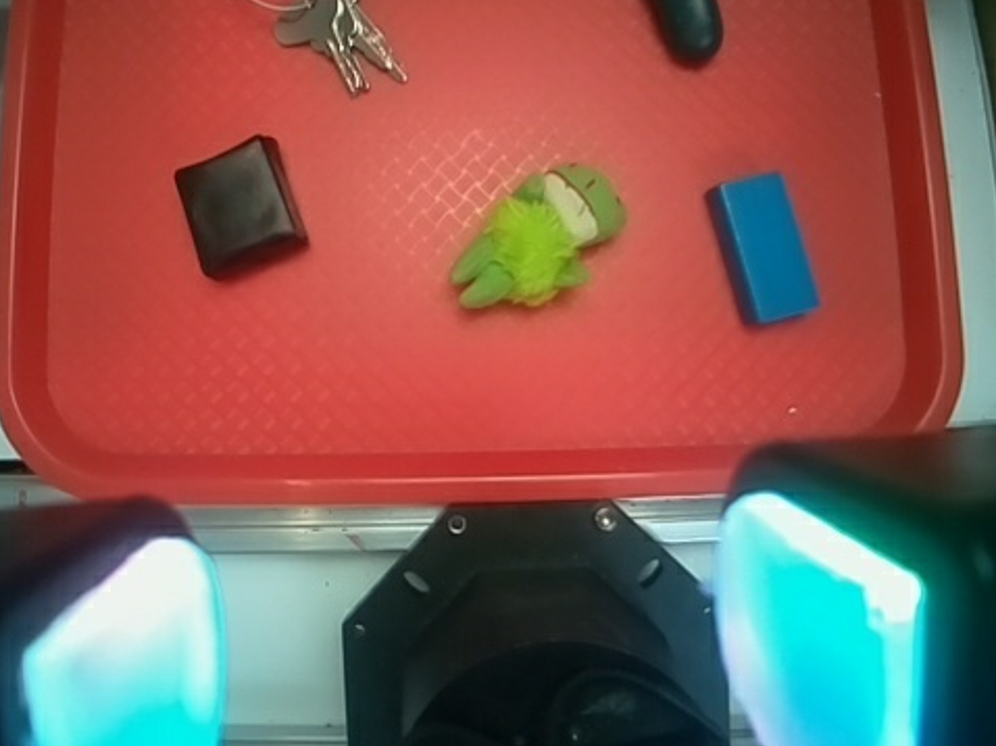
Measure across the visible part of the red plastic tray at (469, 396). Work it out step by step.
Actual span ≈ 40.2 cm
Edge pixels: (0, 166), (940, 153)
Span in pixels = √((940 − 0)² + (166 − 153)²) = 940 px
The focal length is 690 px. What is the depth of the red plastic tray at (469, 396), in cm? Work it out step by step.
Distance from the camera = focal length × actual span / span in pixels = 690 × 40.2 / 940 = 29.5 cm
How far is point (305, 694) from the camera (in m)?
0.278
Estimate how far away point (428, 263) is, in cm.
29.1
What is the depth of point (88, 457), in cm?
27.5
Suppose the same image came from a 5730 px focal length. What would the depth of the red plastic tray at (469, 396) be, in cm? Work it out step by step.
Distance from the camera = focal length × actual span / span in pixels = 5730 × 40.2 / 940 = 245.0 cm
